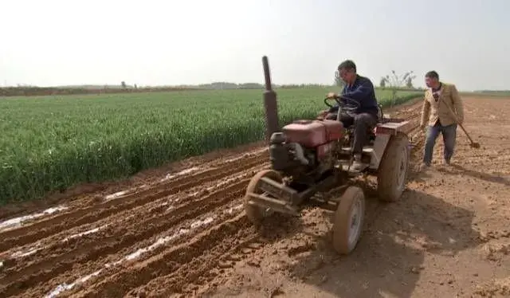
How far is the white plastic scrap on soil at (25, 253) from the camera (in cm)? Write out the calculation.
Edges: (11, 256), (43, 248)
Physical size ≈ 35.1 cm
Size in the image = √((43 − 11)² + (256 − 248)²) = 33 px
Focal length ≈ 380 px
Distance from the camera = focal length × physical size ÷ size in the image = 380 × 35.1 ÷ 33 = 404.2 cm
